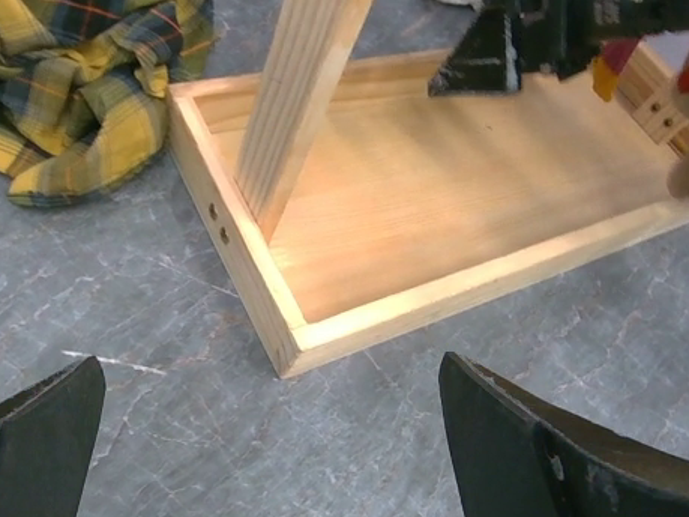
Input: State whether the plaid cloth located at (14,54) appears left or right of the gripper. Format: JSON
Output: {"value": "left"}
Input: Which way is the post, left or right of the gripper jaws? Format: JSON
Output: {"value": "right"}
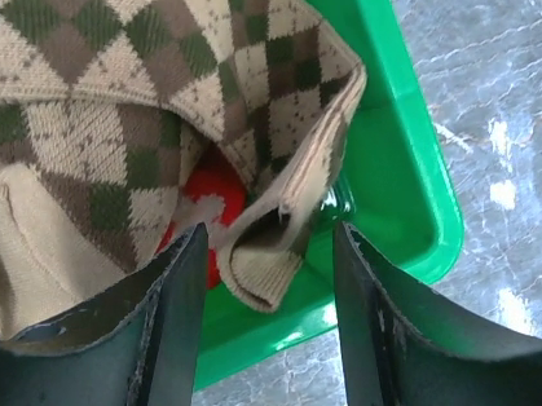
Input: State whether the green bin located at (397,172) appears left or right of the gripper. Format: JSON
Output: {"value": "right"}
